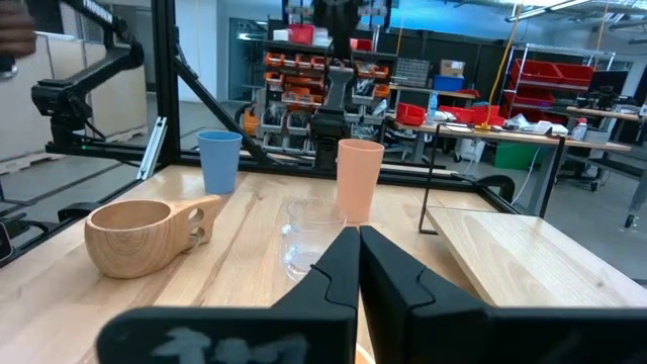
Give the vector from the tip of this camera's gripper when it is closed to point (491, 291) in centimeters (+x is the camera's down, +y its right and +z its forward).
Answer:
(9.1, 15.8, 21.8)

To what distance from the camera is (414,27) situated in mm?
4359

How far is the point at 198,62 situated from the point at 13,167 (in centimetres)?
301.7

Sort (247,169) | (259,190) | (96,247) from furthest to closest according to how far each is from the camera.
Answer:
1. (247,169)
2. (259,190)
3. (96,247)

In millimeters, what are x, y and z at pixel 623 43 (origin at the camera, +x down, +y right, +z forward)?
(-1875, 4012, 4353)

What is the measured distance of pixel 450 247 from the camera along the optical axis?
1.380 feet

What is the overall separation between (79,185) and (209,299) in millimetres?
3050

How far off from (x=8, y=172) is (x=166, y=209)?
347.0 cm

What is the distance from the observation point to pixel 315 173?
75.4cm

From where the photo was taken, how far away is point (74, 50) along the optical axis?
3.34 m

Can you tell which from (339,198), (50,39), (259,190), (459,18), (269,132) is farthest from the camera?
(459,18)

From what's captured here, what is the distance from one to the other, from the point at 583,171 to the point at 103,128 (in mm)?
5852

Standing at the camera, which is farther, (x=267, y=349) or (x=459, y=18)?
(x=459, y=18)

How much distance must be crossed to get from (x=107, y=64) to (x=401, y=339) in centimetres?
89.9

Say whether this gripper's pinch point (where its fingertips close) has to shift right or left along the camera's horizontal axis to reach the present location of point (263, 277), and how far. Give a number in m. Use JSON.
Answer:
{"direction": "left", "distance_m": 0.083}

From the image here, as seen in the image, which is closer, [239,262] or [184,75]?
[239,262]

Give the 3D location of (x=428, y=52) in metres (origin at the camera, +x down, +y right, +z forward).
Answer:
(-1.743, 1.370, 4.309)

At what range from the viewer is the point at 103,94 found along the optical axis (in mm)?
3674

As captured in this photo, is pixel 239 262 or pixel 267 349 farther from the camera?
pixel 239 262

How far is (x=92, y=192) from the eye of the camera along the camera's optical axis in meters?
2.58

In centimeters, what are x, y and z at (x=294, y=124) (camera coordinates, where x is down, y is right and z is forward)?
(-42.3, -21.8, 236.1)

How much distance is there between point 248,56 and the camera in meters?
5.31

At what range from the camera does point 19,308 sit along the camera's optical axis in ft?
1.00

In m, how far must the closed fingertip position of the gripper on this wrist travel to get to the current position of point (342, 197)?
0.44

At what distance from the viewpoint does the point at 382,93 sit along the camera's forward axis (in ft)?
7.51

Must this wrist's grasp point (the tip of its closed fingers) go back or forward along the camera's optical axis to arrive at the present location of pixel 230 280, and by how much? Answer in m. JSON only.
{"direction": "forward", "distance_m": 0.267}

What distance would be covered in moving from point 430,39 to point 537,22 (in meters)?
1.58
